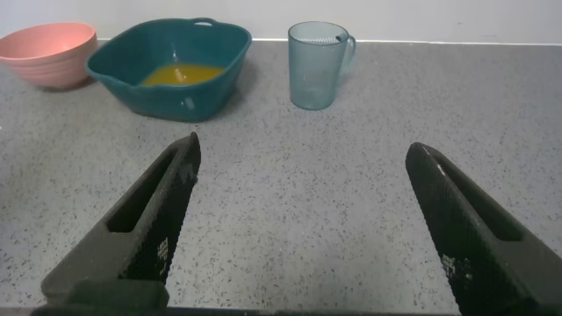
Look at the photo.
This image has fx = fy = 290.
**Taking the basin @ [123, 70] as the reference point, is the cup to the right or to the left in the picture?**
Right

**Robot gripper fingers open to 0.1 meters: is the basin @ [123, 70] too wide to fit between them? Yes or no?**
Yes

